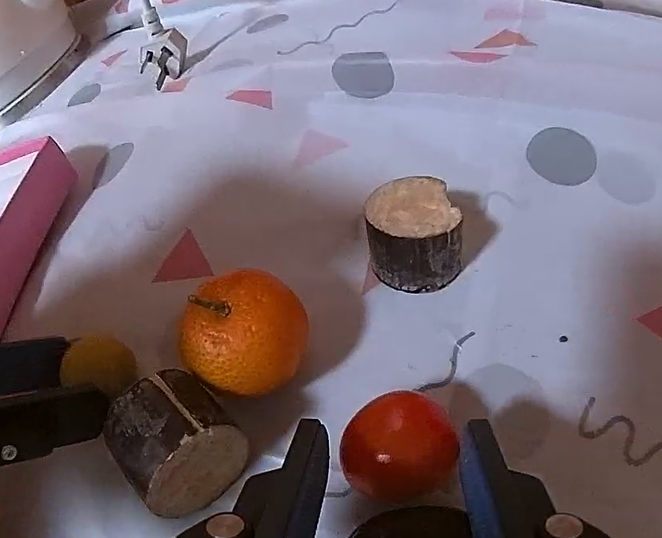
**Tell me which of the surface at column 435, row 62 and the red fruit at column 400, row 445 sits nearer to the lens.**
The red fruit at column 400, row 445 is nearer.

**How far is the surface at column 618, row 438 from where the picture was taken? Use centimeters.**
Looks like 12.0 centimeters.

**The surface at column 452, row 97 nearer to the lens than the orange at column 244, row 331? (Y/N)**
N

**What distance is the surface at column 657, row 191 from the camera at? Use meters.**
About 0.169 meters.

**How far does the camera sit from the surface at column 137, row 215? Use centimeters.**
Depth: 21.4 centimeters.

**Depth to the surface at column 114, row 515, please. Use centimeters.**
13.3 centimeters or so.

